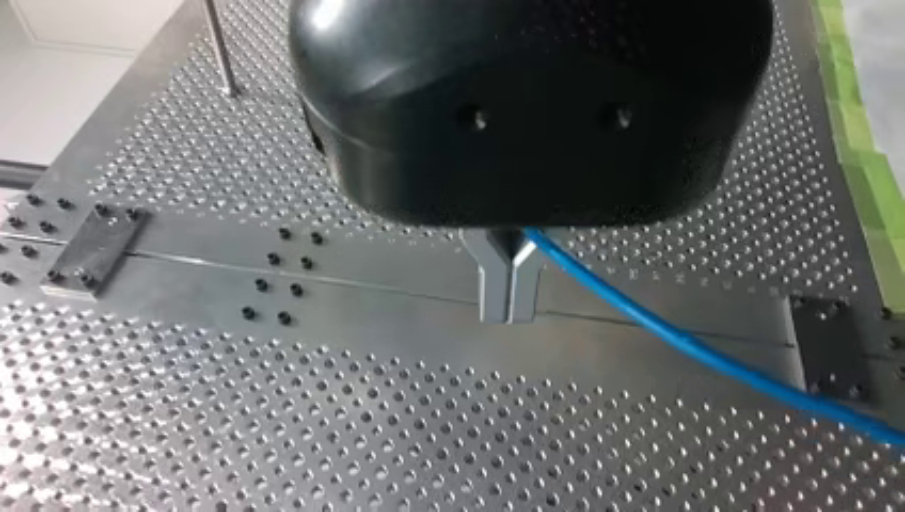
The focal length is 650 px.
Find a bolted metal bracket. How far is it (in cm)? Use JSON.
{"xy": [80, 272], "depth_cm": 55.0}
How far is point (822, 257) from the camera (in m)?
0.591
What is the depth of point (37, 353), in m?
0.507
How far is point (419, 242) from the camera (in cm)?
58.9
